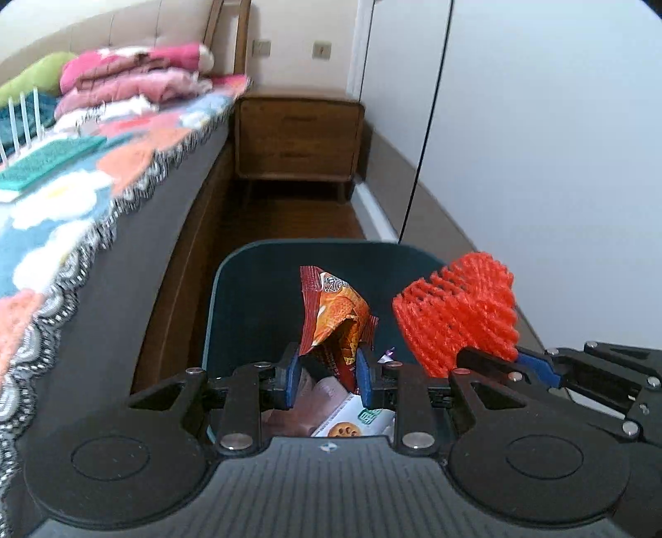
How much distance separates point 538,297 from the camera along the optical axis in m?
0.36

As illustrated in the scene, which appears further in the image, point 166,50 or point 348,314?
point 166,50

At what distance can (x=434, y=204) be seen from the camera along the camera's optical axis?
66.7 centimetres

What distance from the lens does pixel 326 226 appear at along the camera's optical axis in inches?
45.16

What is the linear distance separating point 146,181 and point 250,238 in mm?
655

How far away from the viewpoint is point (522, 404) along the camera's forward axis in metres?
0.07

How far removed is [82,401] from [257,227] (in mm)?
926

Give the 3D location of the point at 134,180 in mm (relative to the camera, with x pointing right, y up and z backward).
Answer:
(-256, 126, -345)

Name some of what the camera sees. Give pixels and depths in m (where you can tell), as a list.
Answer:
- open dark teal trash bin (248, 298): 0.293 m
- flowered blanket (62, 199)
- foam net (455, 315)
- wooden nightstand (298, 137): 1.077 m

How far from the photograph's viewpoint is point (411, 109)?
2.433ft

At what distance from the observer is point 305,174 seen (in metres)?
1.18

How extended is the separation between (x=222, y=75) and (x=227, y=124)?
1.169 ft

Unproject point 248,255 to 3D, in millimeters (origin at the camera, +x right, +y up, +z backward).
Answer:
(-70, 18, -276)

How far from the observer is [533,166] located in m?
0.36

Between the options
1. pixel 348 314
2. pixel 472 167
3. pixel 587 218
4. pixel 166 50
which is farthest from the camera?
pixel 166 50

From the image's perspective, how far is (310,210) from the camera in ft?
3.99

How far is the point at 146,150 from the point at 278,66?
1.07 meters
